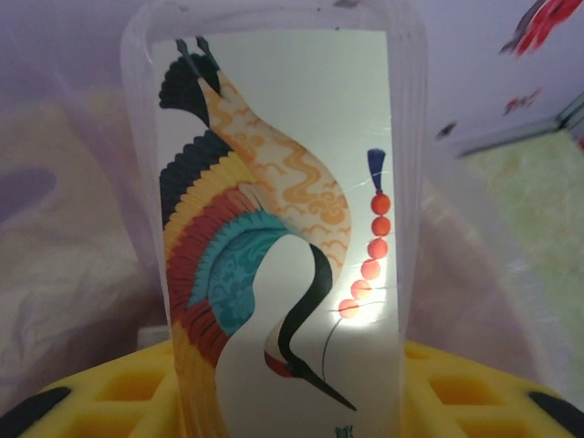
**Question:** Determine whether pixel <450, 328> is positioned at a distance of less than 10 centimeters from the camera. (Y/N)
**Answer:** N

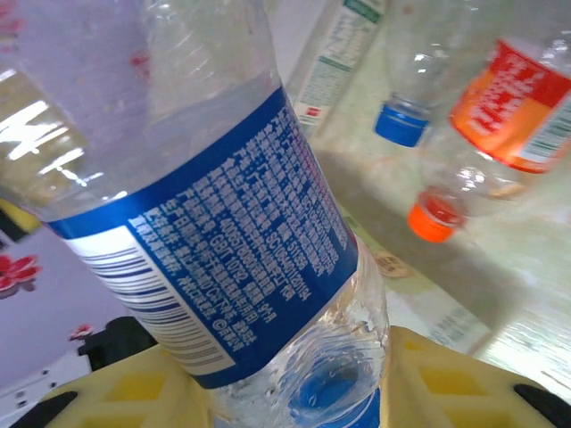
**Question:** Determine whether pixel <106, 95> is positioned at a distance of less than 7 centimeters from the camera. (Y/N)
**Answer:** Y

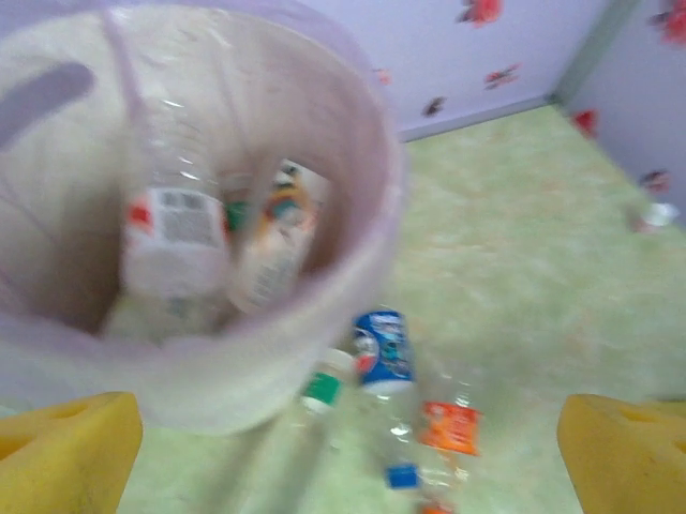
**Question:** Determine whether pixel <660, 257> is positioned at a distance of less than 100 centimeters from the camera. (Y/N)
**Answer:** Y

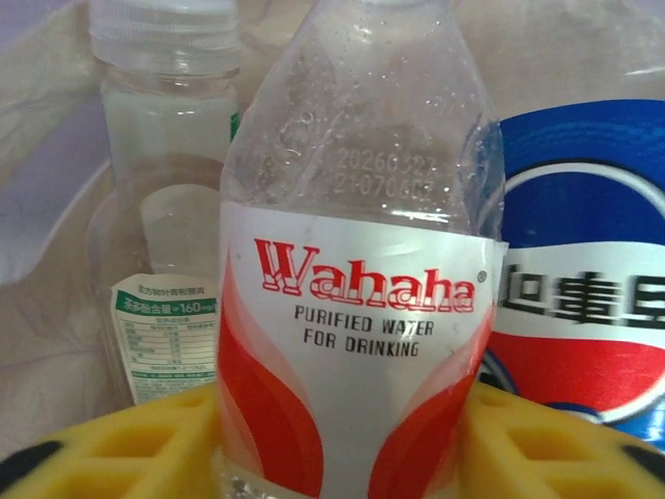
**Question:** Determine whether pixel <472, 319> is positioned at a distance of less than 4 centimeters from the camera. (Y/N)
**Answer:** N

